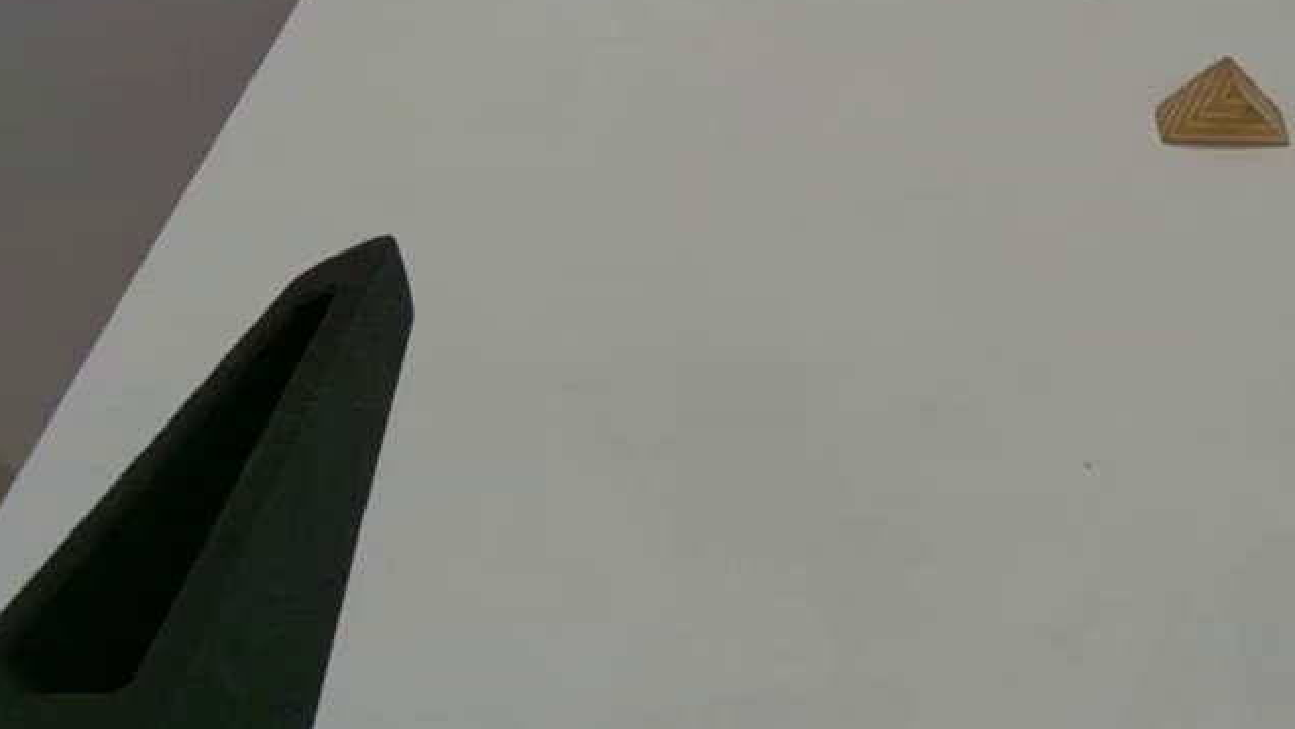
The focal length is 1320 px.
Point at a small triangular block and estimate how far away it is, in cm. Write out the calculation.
Location: (1218, 113)
Edge pixels: (1161, 101), (1273, 101)
Span in pixels = 1273 − 1161 = 112 px
True span ≈ 4.1 cm
Distance from the camera = focal length × true span / span in pixels = 1320 × 4.1 / 112 = 48.3 cm
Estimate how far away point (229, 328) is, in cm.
43.5
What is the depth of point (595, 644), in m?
0.340
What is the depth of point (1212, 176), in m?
0.481
